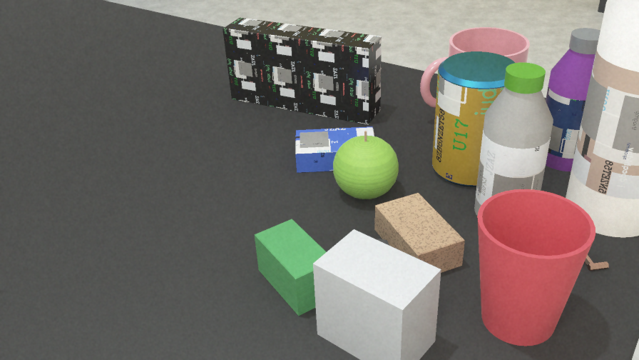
Which is nearest the camera out of the can at (464, 112) and the cup at (524, 279)? the cup
Distance of the block at (289, 263) from the lens? about 484 mm
how far the block at (289, 263) from the bottle at (515, 135) about 204 mm
In this picture, how far from the camera is the bottle at (515, 135)? about 516 mm
